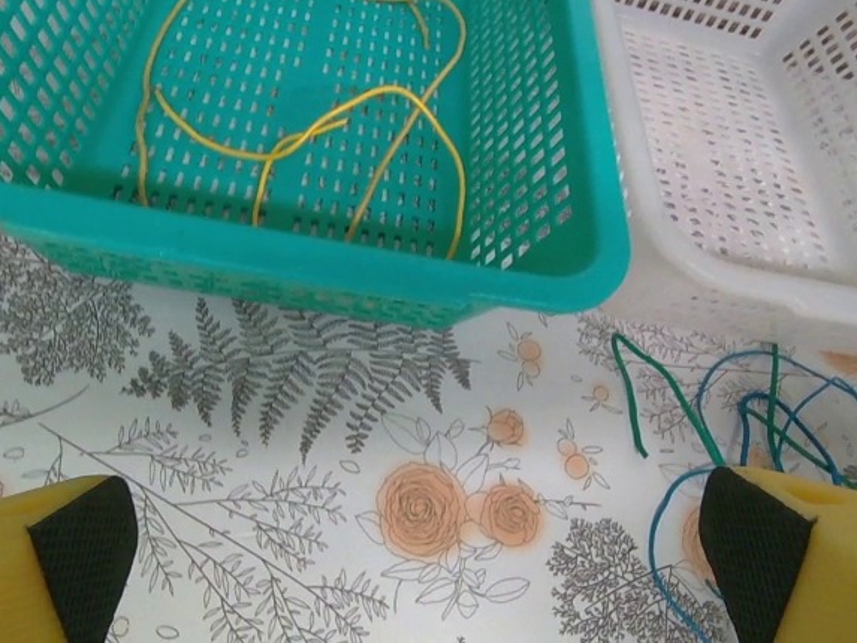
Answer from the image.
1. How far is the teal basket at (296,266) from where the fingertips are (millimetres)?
98mm
